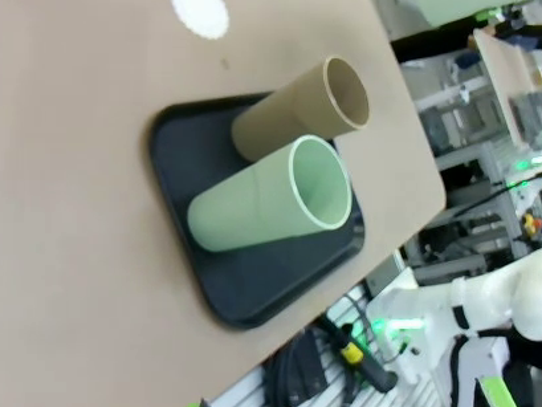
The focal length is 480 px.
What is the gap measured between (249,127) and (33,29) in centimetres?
27.3

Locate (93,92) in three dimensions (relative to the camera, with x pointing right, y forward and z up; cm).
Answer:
(-18.3, 46.4, 11.3)

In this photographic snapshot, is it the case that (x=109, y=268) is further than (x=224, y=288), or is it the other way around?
(x=224, y=288)

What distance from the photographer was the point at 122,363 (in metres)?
0.411

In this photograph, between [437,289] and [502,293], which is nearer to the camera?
[502,293]

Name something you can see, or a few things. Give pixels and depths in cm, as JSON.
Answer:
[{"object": "white coaster", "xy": [200, 7], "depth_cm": 61.6}]

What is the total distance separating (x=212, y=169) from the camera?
559 millimetres

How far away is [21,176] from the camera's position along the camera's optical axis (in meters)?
0.388

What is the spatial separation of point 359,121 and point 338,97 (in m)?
0.043

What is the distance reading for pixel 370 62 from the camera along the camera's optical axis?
952 millimetres

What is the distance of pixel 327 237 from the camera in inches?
26.93

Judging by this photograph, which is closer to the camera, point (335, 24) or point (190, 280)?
point (190, 280)

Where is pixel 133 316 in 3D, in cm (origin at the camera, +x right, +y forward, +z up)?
(-13.1, 43.4, -10.4)

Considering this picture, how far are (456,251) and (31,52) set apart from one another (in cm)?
253.7

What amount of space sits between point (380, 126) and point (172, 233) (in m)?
0.542

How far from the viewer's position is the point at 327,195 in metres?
0.467

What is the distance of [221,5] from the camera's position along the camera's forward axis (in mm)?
648

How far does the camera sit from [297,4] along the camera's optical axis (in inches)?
31.50
